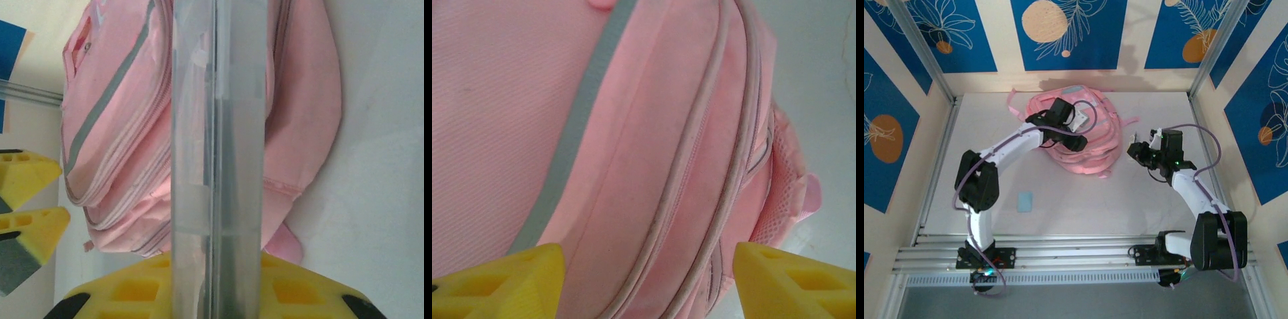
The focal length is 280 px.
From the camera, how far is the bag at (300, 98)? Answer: The depth is 19.0cm.
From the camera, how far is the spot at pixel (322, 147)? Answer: The depth is 19.7cm.
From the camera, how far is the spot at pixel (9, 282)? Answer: The depth is 18.9cm.
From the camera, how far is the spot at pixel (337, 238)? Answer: The depth is 19.5cm.
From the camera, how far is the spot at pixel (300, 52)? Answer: The depth is 19.4cm.
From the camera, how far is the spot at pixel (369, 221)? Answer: The depth is 18.1cm.
